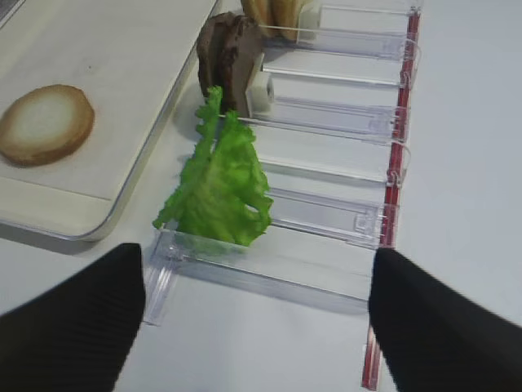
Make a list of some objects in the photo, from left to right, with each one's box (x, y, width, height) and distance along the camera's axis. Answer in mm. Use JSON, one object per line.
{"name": "bread slice", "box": [0, 85, 95, 82], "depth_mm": 397}
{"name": "white tray", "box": [0, 0, 219, 240], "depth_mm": 458}
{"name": "green lettuce leaf", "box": [153, 87, 119, 159], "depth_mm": 292}
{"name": "bread slice", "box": [197, 12, 40, 84], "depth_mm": 327}
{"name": "bread slice", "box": [217, 16, 46, 102], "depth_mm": 333}

